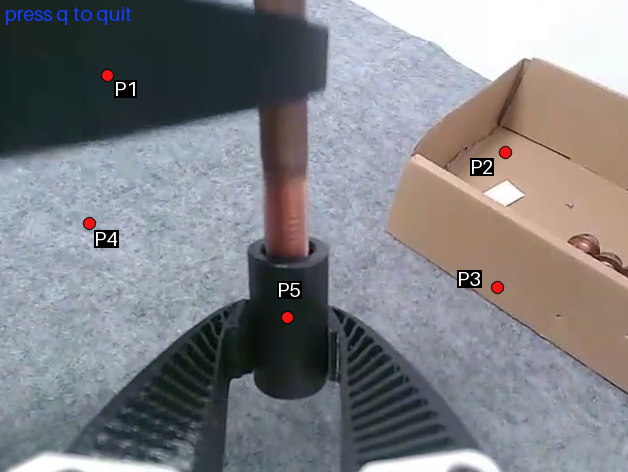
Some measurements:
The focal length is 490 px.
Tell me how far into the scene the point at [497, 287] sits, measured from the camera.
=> 298 mm.
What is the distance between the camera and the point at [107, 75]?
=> 89 mm.
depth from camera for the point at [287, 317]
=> 119 mm.
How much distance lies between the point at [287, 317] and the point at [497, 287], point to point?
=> 216 mm.
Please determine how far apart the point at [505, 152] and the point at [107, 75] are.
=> 377 mm.
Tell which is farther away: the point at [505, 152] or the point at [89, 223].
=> The point at [505, 152].
